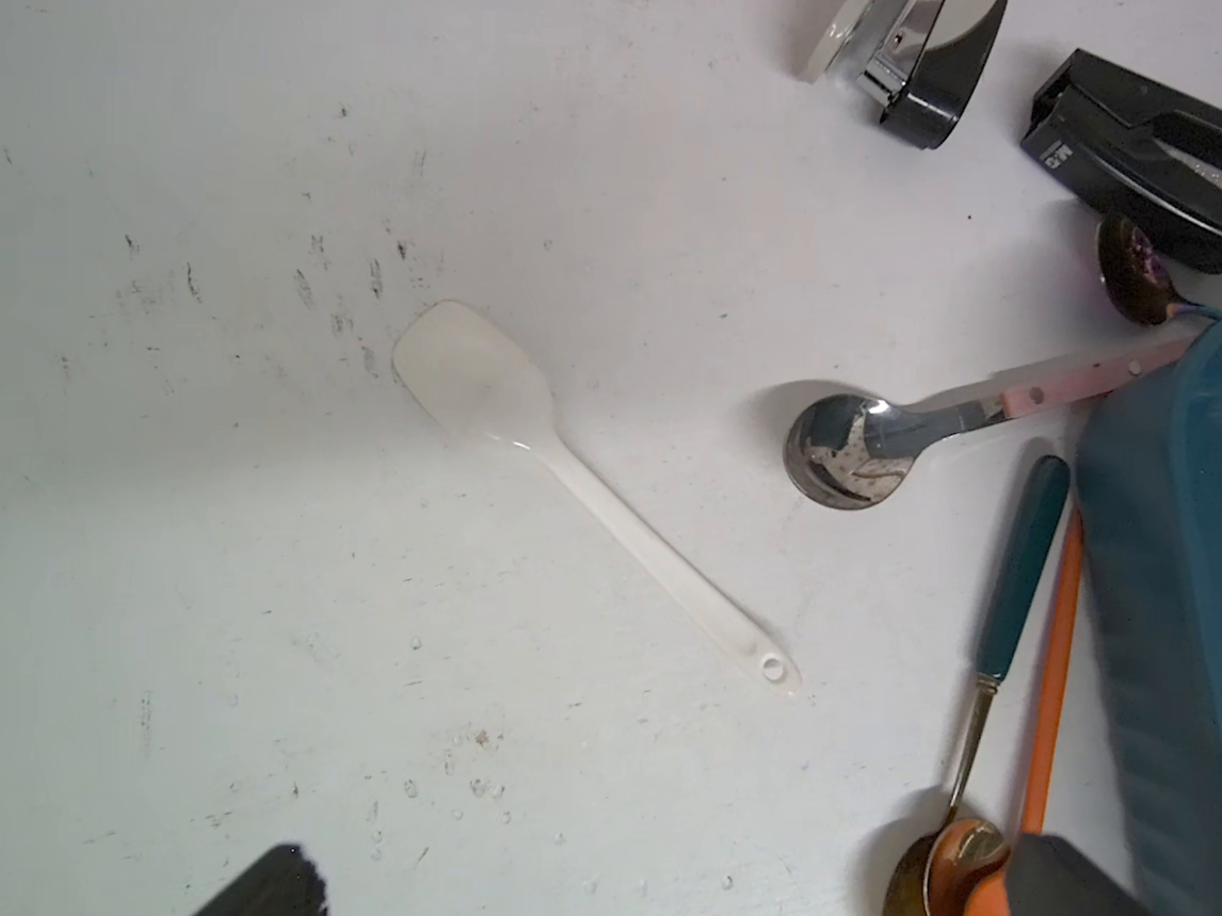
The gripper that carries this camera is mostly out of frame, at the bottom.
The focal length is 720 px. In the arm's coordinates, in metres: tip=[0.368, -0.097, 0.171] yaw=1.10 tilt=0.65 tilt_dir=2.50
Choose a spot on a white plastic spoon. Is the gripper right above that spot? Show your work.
White plastic spoon: pixel (478, 390)
Going straight down, the gripper lands at: (617, 707)
Error right in the image: about -0.051 m
Error up in the image: about 0.105 m
Image right, in the arm's axes = (cos(yaw), sin(yaw)) = (cos(1.10), sin(1.10)) = (0.454, 0.891)
Image up, in the arm's axes = (-sin(yaw), cos(yaw)) = (-0.891, 0.454)
Move = error right * image right + error up * image up = -0.051 * (0.454, 0.891) + 0.105 * (-0.891, 0.454) = (-0.117, 0.002) m
New position = tip + move = (0.368, -0.097) + (-0.117, 0.002) = (0.251, -0.095) m
Length of the move = sqrt((-0.117)^2 + 0.002^2) = 0.117 m
Lined up (within 0.02 m)? 0.117 >= 0.02, so no
